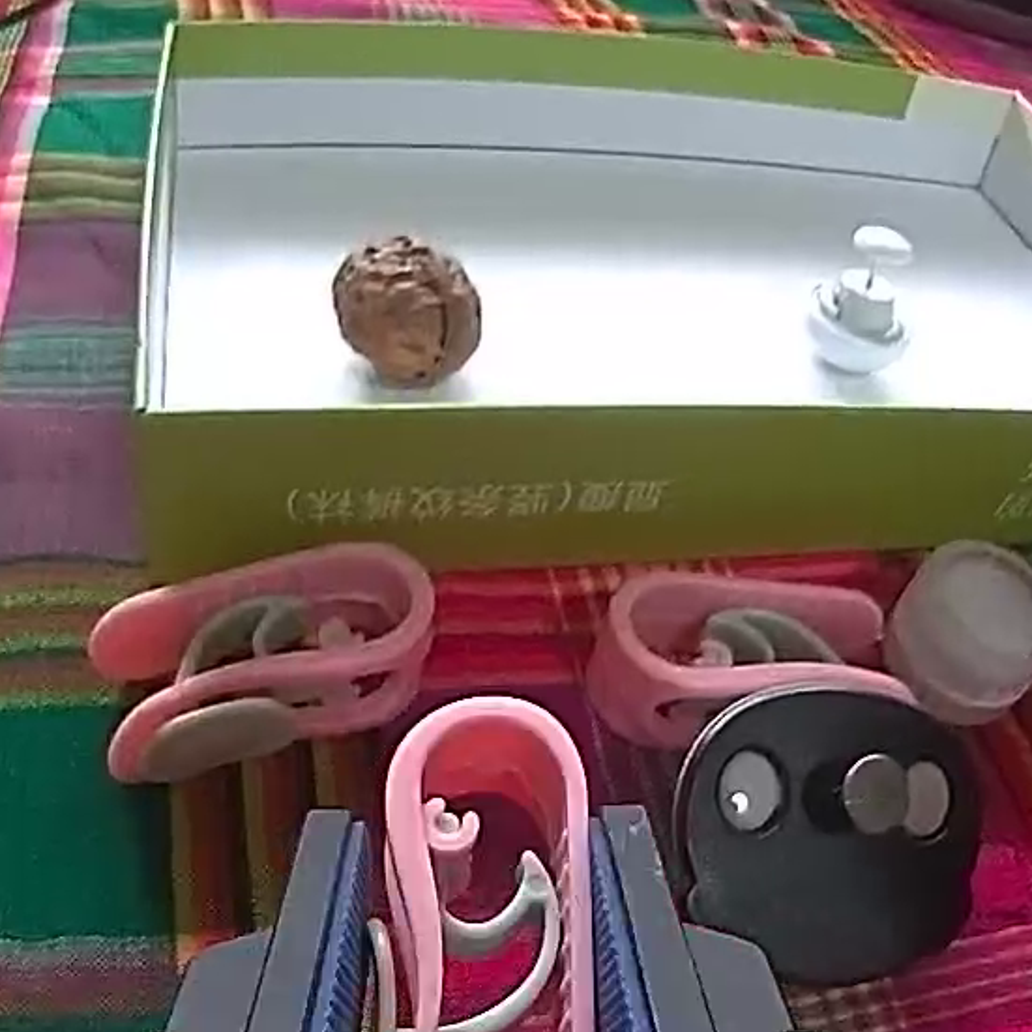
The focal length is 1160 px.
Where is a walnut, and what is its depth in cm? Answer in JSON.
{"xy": [403, 294], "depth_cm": 20.0}
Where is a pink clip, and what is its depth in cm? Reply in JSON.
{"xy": [309, 641], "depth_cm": 16.4}
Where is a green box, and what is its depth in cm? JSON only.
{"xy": [643, 210], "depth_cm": 27.5}
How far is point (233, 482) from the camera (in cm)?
16.2
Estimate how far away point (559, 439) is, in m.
0.17
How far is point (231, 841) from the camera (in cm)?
15.1
